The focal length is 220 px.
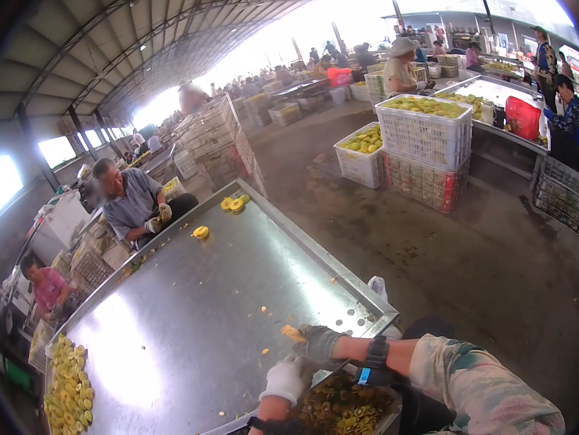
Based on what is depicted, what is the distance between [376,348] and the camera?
31.9 centimetres

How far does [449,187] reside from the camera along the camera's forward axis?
2.946ft

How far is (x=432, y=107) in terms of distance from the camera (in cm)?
81.4

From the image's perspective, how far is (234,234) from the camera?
2.992 feet

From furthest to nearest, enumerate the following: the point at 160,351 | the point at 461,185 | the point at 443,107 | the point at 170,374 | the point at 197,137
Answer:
the point at 197,137
the point at 461,185
the point at 443,107
the point at 160,351
the point at 170,374

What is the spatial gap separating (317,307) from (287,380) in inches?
9.26

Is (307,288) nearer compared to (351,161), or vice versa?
(307,288)

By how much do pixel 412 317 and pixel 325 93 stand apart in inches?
106.47

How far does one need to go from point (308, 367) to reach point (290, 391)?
6.8 centimetres

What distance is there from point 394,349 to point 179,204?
1332mm

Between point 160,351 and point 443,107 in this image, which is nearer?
point 160,351

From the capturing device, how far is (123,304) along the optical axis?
0.800 metres

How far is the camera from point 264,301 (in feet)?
2.022

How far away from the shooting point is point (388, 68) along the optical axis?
4.120 feet

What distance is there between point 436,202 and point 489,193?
1.312 feet

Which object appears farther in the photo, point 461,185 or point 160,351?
point 461,185

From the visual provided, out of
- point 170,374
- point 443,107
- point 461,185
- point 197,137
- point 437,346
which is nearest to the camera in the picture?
point 437,346

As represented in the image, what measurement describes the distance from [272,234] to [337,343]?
54.4 cm

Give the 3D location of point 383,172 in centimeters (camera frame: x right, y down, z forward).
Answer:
(58.8, -28.8, 129.1)

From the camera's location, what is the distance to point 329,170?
1.619 m

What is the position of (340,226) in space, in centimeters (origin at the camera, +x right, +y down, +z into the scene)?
(28.8, 4.8, 123.6)

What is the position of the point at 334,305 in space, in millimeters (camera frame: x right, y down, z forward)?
(117, 230, 539)

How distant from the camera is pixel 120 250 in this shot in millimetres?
1829
